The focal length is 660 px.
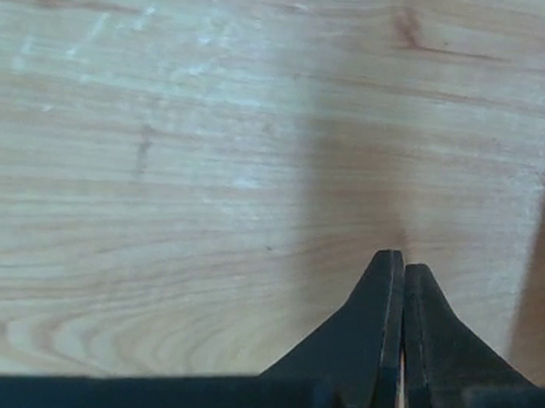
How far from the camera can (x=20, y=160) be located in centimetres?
16.0

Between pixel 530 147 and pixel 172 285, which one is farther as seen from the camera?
pixel 172 285

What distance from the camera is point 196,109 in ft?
0.495

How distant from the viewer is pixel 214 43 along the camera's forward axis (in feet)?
0.477

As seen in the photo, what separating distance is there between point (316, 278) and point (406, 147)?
3.9 centimetres

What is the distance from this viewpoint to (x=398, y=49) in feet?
0.460

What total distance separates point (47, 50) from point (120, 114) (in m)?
0.020

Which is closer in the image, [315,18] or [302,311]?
[315,18]

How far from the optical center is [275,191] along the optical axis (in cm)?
15.5

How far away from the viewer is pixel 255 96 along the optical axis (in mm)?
148

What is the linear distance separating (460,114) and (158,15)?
0.225ft

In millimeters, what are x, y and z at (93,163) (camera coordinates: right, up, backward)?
(-39, 9, -158)

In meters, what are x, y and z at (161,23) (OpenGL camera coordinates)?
(-0.023, 0.038, -0.146)

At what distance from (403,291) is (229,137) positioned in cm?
5.7

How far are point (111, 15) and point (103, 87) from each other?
0.015m

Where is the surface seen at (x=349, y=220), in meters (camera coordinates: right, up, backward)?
(0.019, -0.004, -0.155)

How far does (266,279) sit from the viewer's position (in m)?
0.163

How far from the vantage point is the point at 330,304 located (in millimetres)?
163

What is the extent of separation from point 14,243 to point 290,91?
0.246 ft

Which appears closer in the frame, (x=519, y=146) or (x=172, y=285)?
(x=519, y=146)

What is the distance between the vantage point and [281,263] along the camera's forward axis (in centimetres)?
16.1
